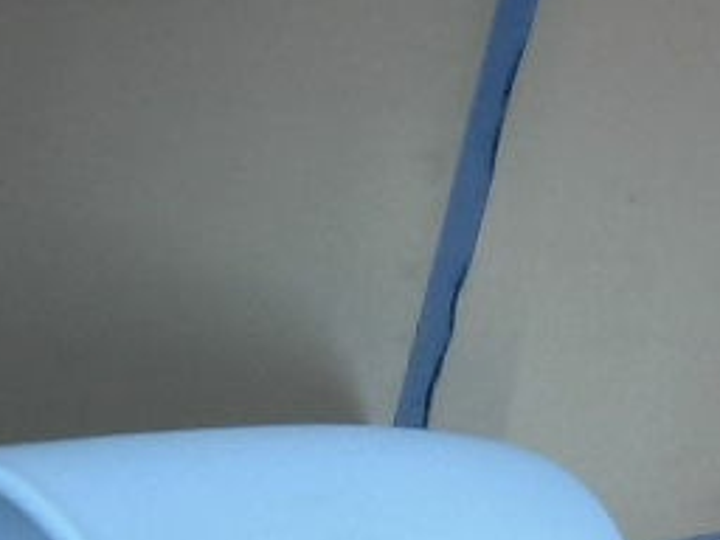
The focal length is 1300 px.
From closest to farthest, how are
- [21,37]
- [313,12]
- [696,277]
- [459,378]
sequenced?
[21,37]
[313,12]
[459,378]
[696,277]

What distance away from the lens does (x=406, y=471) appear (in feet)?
0.570

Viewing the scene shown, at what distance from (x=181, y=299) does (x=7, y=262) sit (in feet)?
0.101

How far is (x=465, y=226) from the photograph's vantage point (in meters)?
0.240

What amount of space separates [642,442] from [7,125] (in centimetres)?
17.6

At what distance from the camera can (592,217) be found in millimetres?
264

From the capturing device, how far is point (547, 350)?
0.873 feet

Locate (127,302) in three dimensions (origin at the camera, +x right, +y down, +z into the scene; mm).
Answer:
(-35, 5, 196)

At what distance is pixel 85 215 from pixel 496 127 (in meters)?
0.083

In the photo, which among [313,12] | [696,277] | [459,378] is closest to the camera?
[313,12]

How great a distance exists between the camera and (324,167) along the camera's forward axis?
0.702 feet

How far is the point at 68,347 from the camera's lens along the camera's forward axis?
0.626 feet

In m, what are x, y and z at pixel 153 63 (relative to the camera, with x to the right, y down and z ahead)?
(-0.030, -0.030, 0.188)

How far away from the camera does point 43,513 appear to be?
13.3 centimetres

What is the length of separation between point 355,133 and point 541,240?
2.17 inches

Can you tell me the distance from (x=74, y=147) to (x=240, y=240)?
0.112ft

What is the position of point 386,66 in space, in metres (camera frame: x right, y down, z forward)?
(0.004, -0.033, 0.217)

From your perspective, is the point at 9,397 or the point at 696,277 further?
the point at 696,277

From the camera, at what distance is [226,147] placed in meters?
0.200

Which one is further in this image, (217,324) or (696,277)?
(696,277)

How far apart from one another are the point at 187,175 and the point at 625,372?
0.128 metres

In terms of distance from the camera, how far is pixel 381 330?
233mm

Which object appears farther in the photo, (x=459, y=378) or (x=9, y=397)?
(x=459, y=378)
